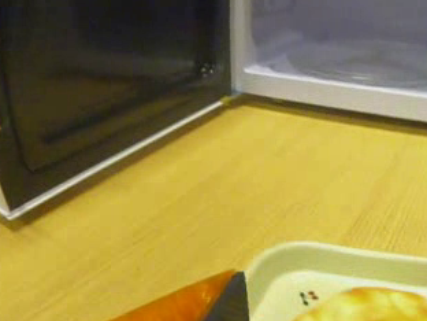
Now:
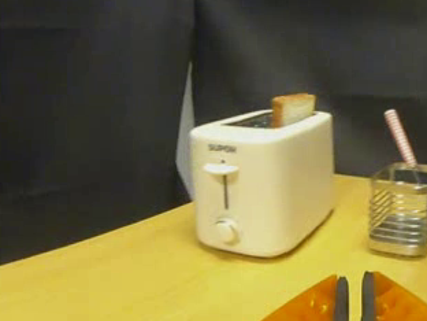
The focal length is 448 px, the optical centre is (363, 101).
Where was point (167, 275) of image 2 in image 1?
hidden
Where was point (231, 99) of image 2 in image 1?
out of view
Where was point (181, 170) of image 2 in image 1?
hidden
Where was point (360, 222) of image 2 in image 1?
hidden
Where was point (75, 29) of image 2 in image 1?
out of view
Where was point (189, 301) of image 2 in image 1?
hidden
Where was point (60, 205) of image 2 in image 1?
out of view
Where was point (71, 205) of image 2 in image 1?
out of view
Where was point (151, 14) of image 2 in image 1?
out of view
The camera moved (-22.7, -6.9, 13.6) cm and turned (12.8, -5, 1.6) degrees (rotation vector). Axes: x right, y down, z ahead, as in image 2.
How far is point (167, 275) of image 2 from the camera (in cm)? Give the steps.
Same point in image 1: hidden, so can't triangulate
Depth by eye ≈ 42.4 cm
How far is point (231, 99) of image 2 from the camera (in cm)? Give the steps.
Same point in image 1: out of view, so can't triangulate
Depth by eye ≈ 94.2 cm
